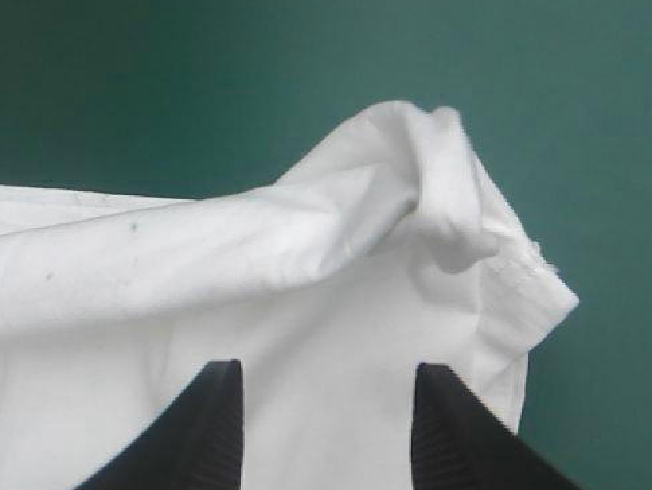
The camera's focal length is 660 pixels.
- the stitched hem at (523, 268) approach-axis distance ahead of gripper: 0.092 m
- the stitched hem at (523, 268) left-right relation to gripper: right
